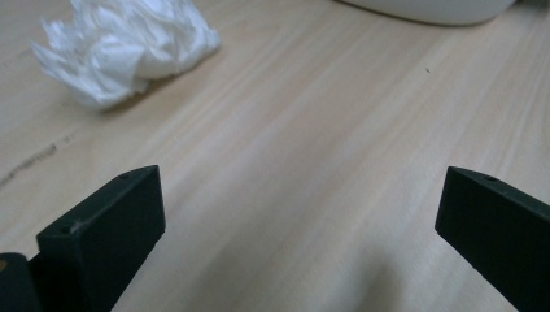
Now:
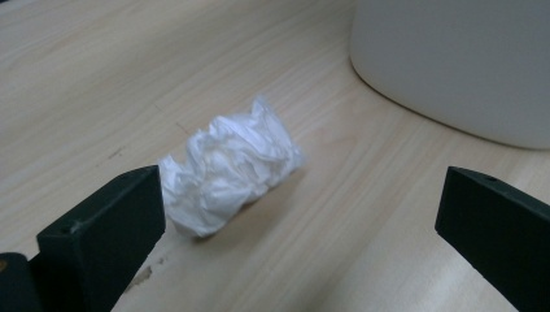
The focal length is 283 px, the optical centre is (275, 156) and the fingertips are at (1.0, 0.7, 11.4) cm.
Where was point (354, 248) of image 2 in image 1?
[266, 116]
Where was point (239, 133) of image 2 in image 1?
out of view
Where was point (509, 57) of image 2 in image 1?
out of view
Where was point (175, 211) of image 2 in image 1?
[69, 75]
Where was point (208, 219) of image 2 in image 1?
[104, 82]
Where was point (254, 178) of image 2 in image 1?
[152, 42]
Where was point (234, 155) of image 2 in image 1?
[123, 9]
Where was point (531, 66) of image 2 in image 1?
out of view
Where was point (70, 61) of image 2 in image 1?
out of view
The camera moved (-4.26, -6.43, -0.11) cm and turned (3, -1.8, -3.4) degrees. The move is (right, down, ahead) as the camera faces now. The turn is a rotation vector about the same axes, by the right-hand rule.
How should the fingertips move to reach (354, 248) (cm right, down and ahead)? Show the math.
In image 1: (266, 116)
Lens distortion: small
Without the rotation = (266, 116) rotated by (-3, 1.8, 3.4) degrees = (277, 131)
Disparity in y = 131 - 248 = -117 px
Pixels from centre = 131 - 156 = -25 px
Depth = (focal length * move down - pixels from centre * move ahead) / disparity = (283 * (-6.43) - (-25) * (-0.11)) / (-117) = (-1819.69 - 2.75) / (-117) = -1822.44 / (-117) = 15.6 cm
Right of the camera = (x - centre x) * depth / focal length = (354 - 275) * 15.6 / 283 = 4.4 cm
Down from the camera = (y - centre y) * depth / focal length = (248 - 156) * 15.6 / 283 = 5.1 cm
From the fingertips = (right, down, depth) - fingertips = (4.4, 5.1, 15.6) - (1.0, 0.7, 11.4) = (3.4, 4.4, 4.2) cm
If I closed now, would that point be between the fingertips? no
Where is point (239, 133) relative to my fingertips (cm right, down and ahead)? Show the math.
In image 1: out of view, so can't triangulate
Estimated depth ~ 13.7 cm
Right of the camera = (x - centre x) * depth / focal length = (239 - 275) * 13.7 / 283 = -1.7 cm
Down from the camera = (y - centre y) * depth / focal length = (133 - 156) * 13.7 / 283 = -1.1 cm
From the fingertips = (right, down, depth) - fingertips = (-1.7, -1.1, 13.7) - (1.0, 0.7, 11.4) = (-2.7, -1.8, 2.3) cm
If I closed now, would that point be between the fingertips? no
